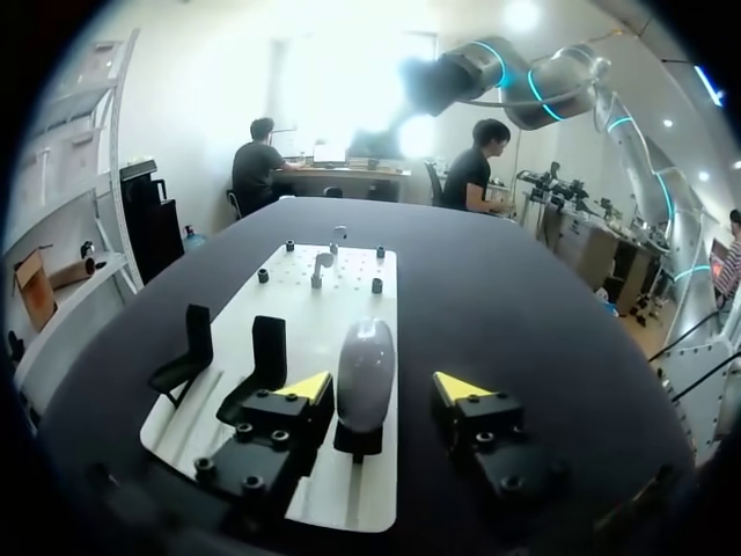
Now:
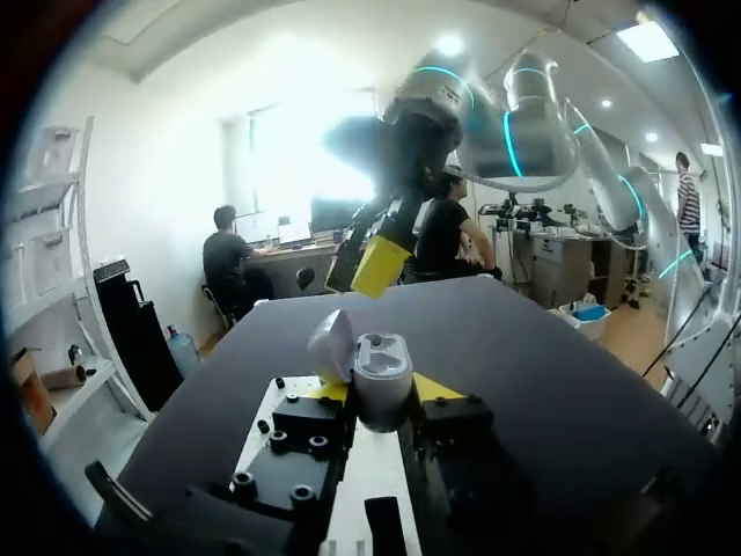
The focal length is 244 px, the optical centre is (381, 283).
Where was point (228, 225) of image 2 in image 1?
[264, 136]
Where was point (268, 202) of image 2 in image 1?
[306, 122]
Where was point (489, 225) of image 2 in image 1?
[524, 191]
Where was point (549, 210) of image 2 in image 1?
[586, 196]
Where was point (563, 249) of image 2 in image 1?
[590, 236]
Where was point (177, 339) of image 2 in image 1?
[193, 239]
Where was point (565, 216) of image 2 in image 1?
[600, 208]
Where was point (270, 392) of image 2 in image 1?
[278, 254]
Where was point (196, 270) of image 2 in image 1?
[224, 175]
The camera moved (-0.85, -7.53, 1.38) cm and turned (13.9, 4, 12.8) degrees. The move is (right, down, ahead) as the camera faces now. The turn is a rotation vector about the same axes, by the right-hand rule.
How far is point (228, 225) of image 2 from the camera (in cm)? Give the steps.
In image 1: (264, 136)
Lens distortion: too large to triangulate
Estimated depth: about 185.4 cm
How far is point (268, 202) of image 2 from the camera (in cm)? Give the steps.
In image 1: (306, 122)
Lens distortion: too large to triangulate
Estimated depth: about 263.9 cm
